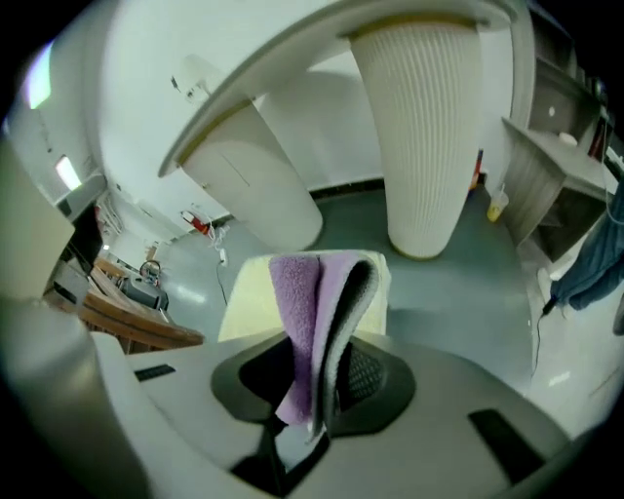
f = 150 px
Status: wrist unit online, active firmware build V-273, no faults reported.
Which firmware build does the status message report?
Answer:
V-273
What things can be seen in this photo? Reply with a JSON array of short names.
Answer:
["purple and grey cloth", "black gripper", "ribbed white column", "smooth white column", "pale yellow seat or stool", "green-grey floor", "shelving unit", "yellow cup", "person's leg in blue trousers", "ceiling lights"]
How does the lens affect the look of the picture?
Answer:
The wide fisheye lens bends straight lines and leaves dark, blurry corners around the edges.
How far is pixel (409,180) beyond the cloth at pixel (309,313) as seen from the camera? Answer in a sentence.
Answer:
Along the depth axis, pixel (409,180) lies beyond the cloth at pixel (309,313) by 24 centimeters.
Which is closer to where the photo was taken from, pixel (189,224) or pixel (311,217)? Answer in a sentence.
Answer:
In the comparison between pixel (189,224) and pixel (311,217), the closer to the camera is pixel (311,217).
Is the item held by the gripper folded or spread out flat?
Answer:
It is folded over, with its layers hanging together in the gripper.
